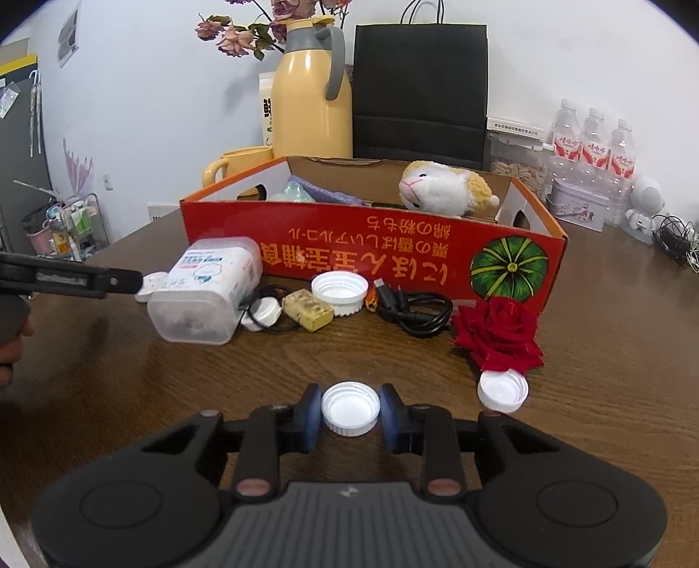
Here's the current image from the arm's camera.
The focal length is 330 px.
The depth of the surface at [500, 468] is 2.5 in.
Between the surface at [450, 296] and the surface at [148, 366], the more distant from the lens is the surface at [450, 296].
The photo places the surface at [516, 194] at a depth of 13.1 in.
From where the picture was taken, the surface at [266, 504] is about 2.0 in away.
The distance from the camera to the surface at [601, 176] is 17.2 in.
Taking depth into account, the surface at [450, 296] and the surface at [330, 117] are 14.7 in apart.
